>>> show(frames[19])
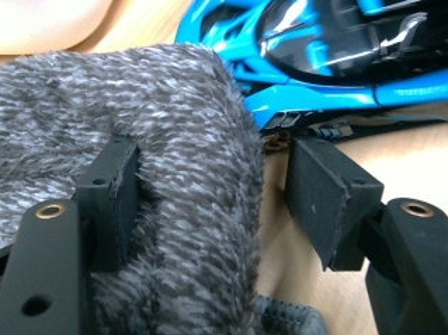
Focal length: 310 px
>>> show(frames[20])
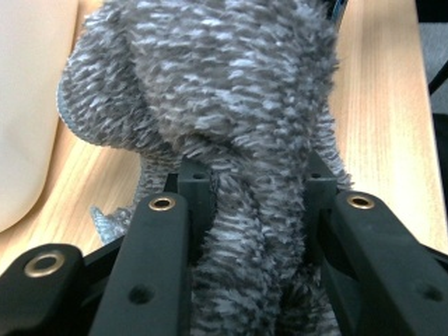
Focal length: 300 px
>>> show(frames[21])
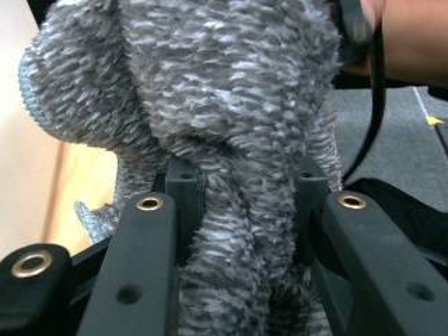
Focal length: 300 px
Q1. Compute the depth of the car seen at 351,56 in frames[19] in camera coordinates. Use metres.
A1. 0.088

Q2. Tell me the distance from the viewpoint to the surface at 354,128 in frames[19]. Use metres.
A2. 0.102

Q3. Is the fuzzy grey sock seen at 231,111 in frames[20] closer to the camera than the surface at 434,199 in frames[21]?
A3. yes

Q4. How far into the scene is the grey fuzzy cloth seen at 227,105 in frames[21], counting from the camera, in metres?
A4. 0.079

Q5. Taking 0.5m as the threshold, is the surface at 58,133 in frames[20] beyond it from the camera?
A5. no

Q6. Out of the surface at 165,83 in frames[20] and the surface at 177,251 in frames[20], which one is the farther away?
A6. surface at 165,83 in frames[20]

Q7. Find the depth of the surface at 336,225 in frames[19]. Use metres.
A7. 0.073

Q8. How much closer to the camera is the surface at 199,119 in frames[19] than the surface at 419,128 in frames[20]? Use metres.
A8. 0.104

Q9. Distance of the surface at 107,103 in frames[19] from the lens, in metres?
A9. 0.086

